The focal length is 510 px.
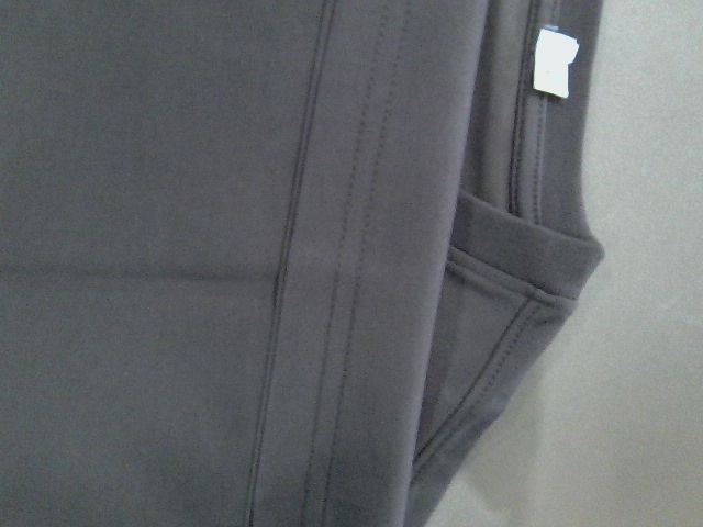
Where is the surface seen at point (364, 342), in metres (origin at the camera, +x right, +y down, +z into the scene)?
(0.003, 0.023, 0.145)

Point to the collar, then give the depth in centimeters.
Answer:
(527, 264), 15.5 centimeters

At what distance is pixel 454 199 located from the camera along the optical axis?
14.7cm

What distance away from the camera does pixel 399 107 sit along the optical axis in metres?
0.145

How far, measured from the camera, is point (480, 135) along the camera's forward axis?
15.4 centimetres

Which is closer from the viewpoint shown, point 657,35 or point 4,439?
point 4,439

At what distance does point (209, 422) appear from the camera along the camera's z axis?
14.4cm

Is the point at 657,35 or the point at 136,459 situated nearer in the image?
the point at 136,459

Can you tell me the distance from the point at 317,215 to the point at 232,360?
4.8 cm

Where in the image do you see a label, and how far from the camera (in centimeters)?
(555, 62), 15.4 centimeters

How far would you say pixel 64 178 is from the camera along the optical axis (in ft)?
0.448

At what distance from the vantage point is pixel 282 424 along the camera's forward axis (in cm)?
14.4

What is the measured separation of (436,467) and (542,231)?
79mm

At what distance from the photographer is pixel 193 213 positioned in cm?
14.1

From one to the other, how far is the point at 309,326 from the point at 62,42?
3.99 inches

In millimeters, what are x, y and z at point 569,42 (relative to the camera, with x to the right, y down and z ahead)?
(66, -67, 155)

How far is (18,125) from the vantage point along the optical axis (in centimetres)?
13.4

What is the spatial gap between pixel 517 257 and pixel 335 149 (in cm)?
6.4
